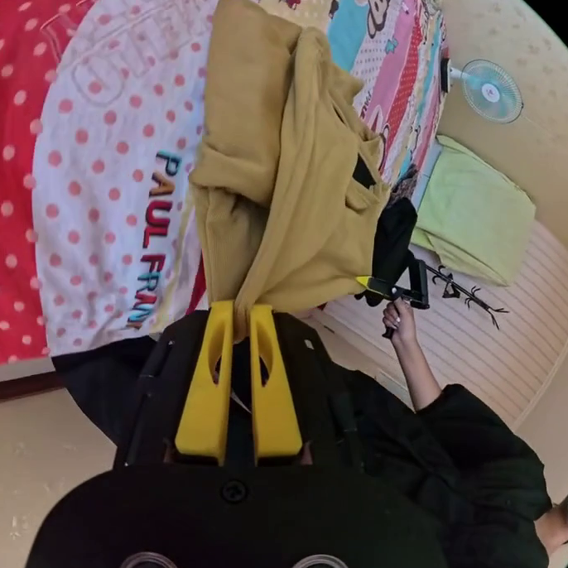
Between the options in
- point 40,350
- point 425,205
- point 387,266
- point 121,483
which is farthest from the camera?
point 425,205

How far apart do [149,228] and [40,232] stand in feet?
0.259

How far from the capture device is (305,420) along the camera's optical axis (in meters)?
0.067

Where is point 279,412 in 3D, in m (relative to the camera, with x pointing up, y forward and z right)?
(-0.041, 0.068, 0.000)

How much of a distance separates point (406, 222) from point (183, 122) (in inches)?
31.72

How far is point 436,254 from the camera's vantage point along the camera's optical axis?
203.0 cm

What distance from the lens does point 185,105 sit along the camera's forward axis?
0.430 ft

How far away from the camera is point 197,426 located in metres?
0.059

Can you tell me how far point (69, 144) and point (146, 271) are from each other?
0.365 feet

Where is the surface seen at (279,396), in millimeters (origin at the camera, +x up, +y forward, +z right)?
(-38, 74, -1)

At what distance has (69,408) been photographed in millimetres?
531

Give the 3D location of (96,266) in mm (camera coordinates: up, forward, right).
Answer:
(16, 128, -128)

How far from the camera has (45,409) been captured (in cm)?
46.1

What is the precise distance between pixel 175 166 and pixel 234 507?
0.190m

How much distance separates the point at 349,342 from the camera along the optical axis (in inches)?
102.40

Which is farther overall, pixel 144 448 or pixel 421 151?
pixel 421 151

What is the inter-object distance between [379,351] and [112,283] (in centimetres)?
272.9

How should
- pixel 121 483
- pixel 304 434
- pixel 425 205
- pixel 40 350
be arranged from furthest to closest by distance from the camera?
pixel 425 205, pixel 40 350, pixel 304 434, pixel 121 483

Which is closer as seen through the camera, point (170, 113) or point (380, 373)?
point (170, 113)

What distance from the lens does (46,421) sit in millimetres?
432

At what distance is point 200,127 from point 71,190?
104 mm

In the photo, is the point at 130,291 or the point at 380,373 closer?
the point at 130,291

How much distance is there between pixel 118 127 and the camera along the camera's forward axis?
0.332 feet
